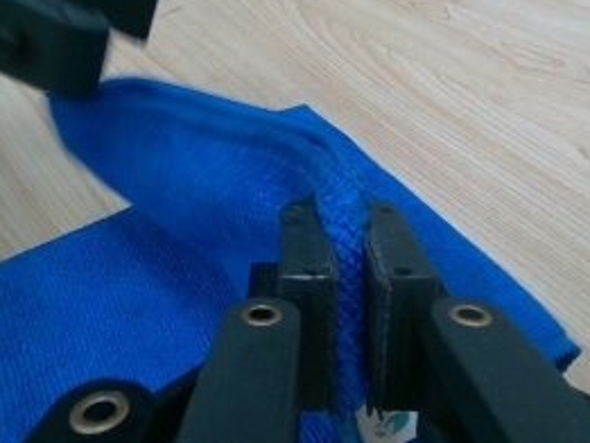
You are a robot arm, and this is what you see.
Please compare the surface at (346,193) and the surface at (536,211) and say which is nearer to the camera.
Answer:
surface at (346,193)
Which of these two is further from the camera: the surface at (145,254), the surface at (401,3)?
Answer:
surface at (401,3)
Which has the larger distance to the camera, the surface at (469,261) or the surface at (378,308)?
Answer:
surface at (469,261)
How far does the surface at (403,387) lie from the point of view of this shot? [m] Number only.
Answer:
0.077
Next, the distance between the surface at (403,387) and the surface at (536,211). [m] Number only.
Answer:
0.144
